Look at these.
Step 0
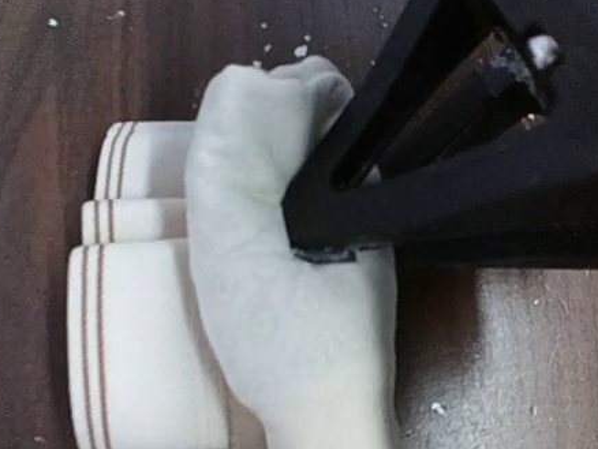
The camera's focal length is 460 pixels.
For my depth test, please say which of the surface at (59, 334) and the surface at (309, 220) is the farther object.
the surface at (59, 334)
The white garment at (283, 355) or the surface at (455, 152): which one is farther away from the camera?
the surface at (455, 152)
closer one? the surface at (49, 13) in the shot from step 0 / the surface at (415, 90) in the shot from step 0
the surface at (415, 90) in the shot from step 0
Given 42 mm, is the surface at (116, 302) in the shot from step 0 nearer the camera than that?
no
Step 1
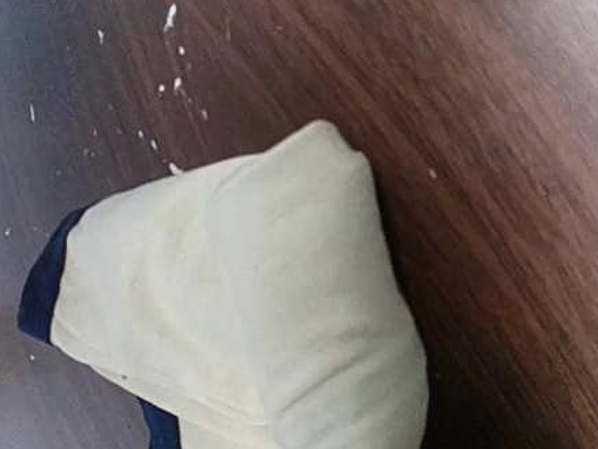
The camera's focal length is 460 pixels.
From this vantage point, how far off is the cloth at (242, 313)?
roughly 82 mm
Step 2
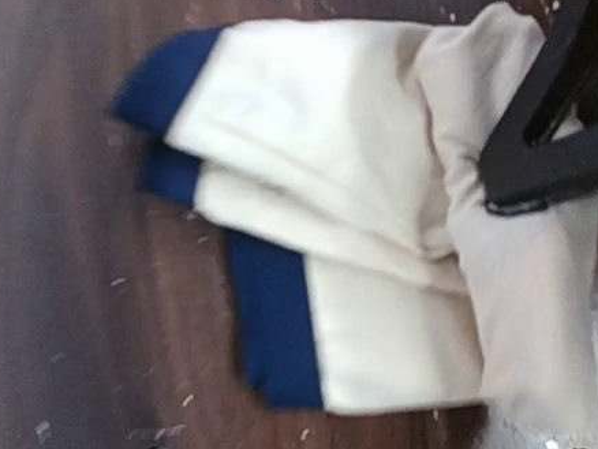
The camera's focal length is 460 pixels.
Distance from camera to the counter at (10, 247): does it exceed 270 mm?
no
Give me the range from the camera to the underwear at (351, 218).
roughly 108 mm
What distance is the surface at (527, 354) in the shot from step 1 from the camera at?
roughly 78 mm
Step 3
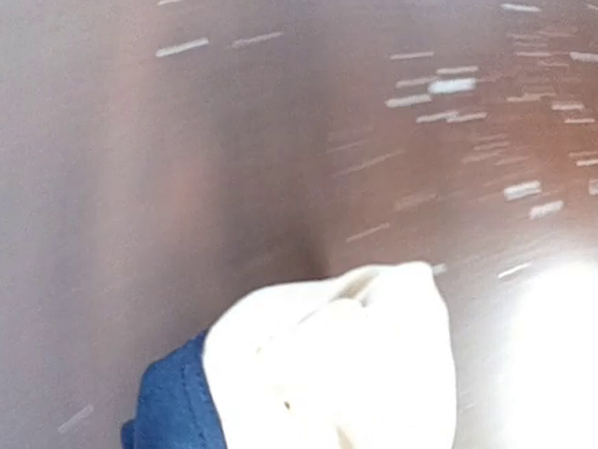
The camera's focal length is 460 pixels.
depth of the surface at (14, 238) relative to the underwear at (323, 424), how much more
roughly 79 mm
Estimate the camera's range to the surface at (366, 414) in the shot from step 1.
roughly 72 mm
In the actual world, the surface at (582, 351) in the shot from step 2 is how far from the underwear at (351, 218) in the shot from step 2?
roughly 60 mm
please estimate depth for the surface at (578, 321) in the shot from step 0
roughly 134 mm
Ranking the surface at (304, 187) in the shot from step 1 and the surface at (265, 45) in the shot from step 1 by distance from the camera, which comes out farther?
the surface at (265, 45) in the shot from step 1
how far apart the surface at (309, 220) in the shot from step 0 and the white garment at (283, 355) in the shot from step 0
roughly 28 mm
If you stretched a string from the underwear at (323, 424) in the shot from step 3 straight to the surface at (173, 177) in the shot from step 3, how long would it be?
roughly 99 mm
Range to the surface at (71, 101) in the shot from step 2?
roughly 138 mm
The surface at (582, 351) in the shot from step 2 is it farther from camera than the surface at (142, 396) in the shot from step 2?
no
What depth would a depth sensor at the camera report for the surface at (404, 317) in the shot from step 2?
roughly 113 mm
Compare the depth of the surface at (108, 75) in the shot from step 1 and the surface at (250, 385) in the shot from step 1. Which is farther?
the surface at (108, 75) in the shot from step 1
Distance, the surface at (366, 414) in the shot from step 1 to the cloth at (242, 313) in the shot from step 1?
roughly 28 mm
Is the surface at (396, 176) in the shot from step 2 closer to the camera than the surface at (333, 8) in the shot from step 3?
yes
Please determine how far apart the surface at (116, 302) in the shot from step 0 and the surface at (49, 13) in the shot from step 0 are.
roughly 115 mm
